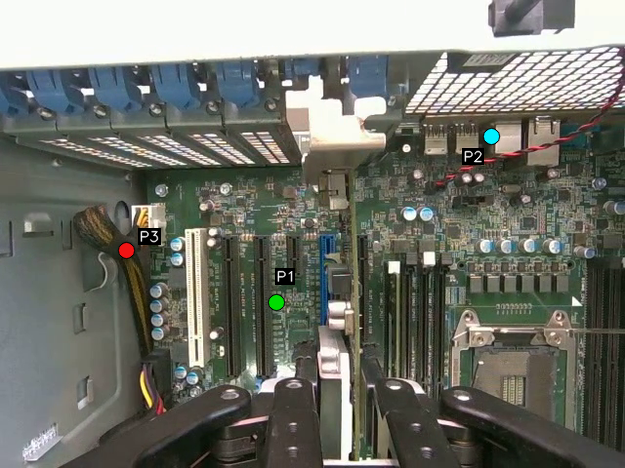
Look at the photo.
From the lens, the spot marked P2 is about 8.4 inches away.
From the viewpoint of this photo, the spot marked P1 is 9.7 inches away.
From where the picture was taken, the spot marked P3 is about 7.6 inches away.
